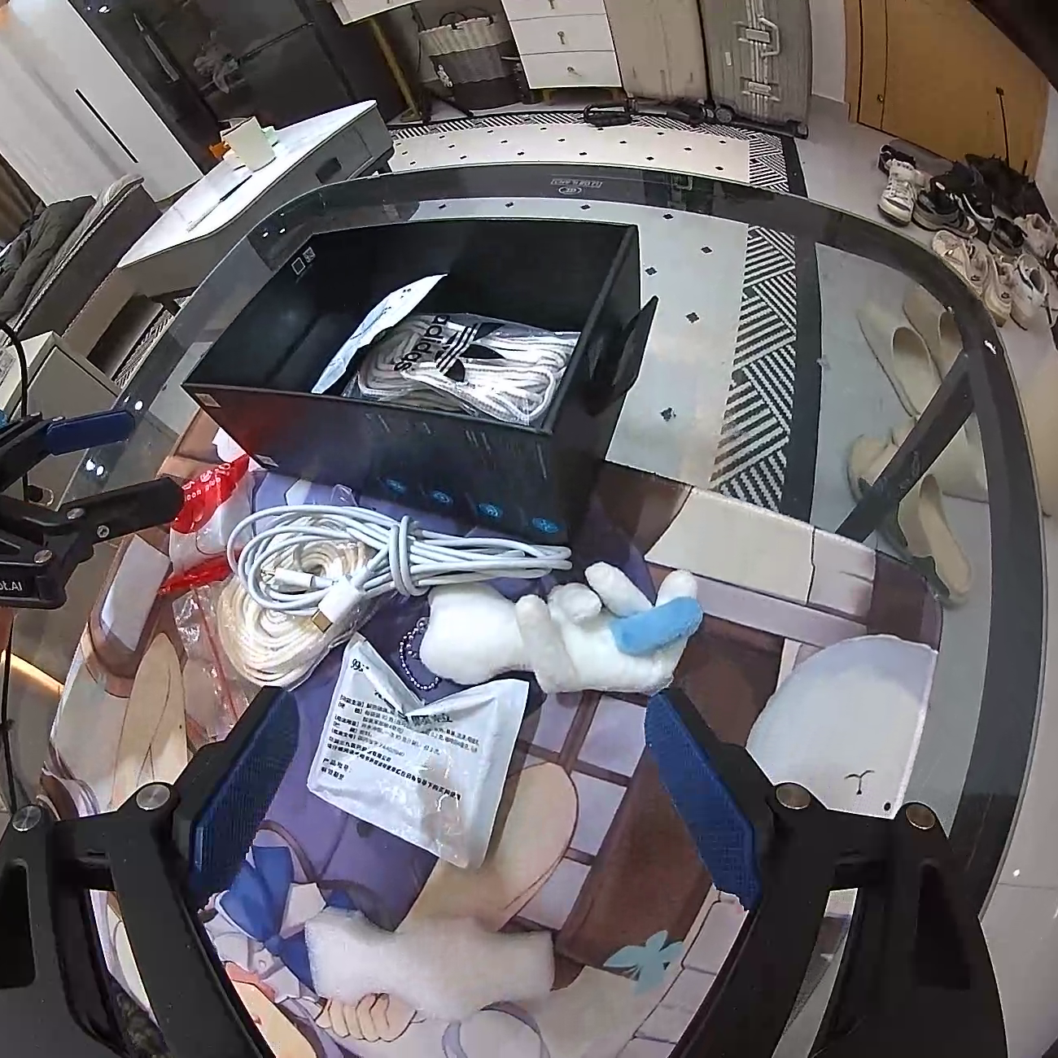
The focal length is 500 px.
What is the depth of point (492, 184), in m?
0.340
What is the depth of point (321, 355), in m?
0.260
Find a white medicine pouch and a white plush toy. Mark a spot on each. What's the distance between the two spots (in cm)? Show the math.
White medicine pouch: pixel (415, 769), depth ≈ 17.0 cm
White plush toy: pixel (478, 637), depth ≈ 17.0 cm
Gap across the image ≈ 5.4 cm
Depth gap = 17.0 − 17.0 = 0.0 cm
Total distance = √(gap across the image² + depth gap²) = √(5.4² + 0.0²) = 5.4 cm
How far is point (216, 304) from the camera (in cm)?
40.3
